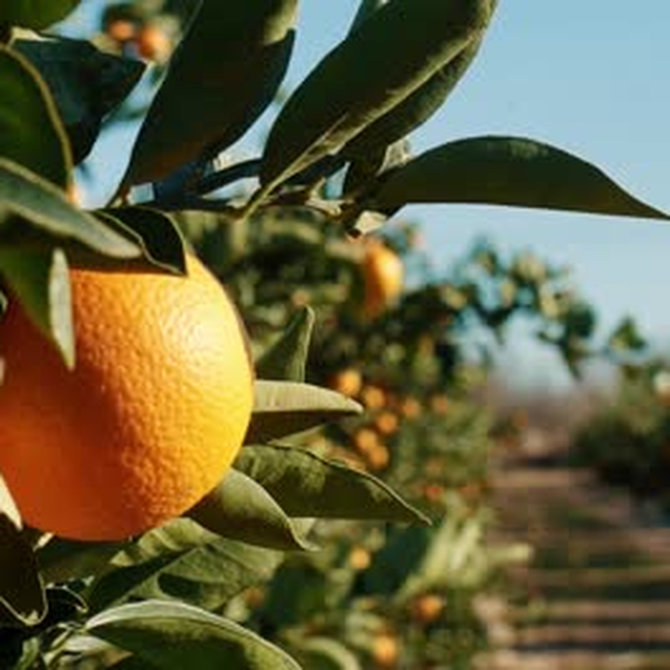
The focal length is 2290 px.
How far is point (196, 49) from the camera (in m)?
0.653
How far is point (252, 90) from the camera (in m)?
0.661
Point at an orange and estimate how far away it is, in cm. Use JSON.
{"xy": [123, 404], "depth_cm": 60.1}
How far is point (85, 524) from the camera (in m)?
0.619
